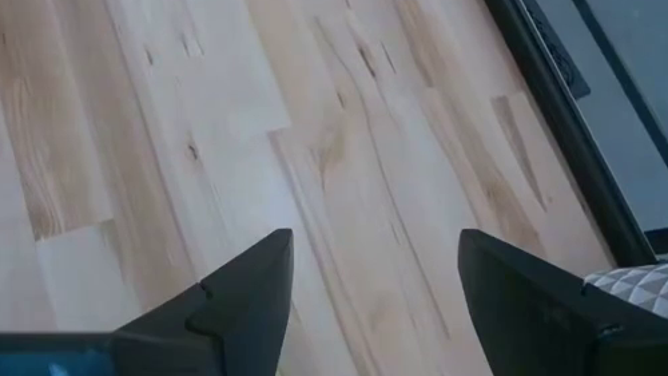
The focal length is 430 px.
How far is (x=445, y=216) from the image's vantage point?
0.335 metres

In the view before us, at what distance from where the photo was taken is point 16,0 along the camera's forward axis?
0.288 metres

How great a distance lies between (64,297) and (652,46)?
223.5cm

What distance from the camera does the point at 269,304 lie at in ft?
0.269

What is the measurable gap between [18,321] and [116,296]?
0.051m

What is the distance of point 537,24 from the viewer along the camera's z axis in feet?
1.317

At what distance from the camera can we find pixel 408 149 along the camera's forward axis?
13.45 inches

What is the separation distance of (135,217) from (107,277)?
0.127ft

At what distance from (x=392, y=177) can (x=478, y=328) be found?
23.9 centimetres

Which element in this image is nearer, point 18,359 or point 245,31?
point 18,359

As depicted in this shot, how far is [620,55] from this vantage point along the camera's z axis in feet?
5.597

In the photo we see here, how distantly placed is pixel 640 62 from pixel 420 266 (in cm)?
193.2

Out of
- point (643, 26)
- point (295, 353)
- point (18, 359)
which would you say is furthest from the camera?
point (643, 26)

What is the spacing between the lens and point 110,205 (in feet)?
0.892

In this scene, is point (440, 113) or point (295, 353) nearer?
point (295, 353)

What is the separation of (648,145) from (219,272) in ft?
6.442

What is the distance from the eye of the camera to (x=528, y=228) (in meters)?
0.354

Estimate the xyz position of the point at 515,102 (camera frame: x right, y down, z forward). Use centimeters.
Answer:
(16.3, -7.7, 38.4)

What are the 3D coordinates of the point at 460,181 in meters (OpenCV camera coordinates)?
(0.101, -0.006, 0.347)

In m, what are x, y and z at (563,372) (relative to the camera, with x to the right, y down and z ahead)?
(0.035, 0.028, 0.067)

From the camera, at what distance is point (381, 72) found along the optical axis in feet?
1.160

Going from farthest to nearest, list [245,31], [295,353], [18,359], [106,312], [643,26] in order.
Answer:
[643,26] > [245,31] > [295,353] > [106,312] > [18,359]

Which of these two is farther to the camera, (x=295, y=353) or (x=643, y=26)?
(x=643, y=26)
